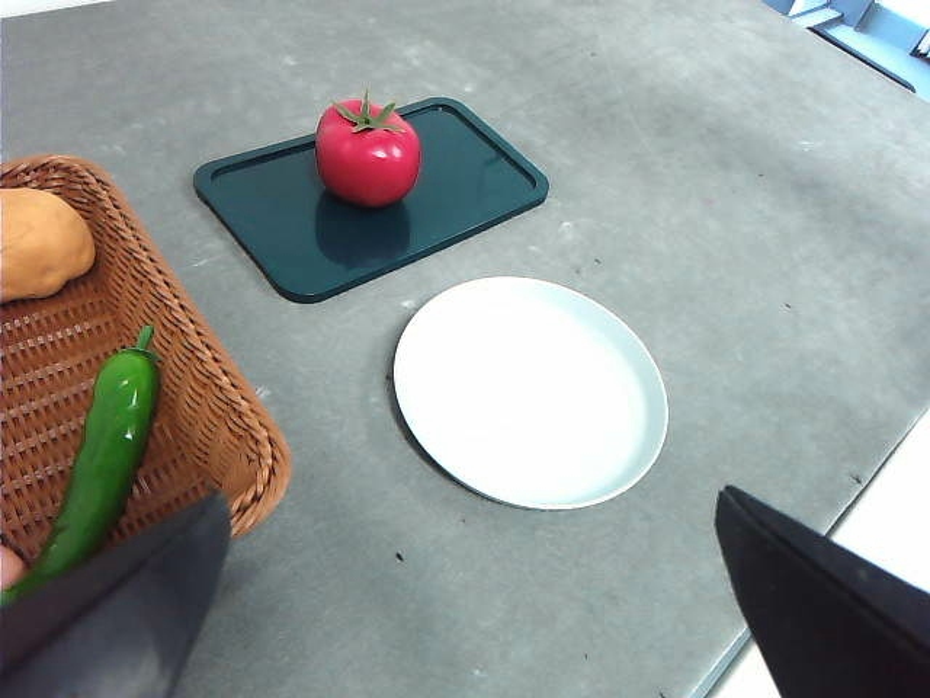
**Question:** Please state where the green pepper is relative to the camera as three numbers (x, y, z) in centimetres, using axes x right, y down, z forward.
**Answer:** (-18.8, 5.5, 33.6)

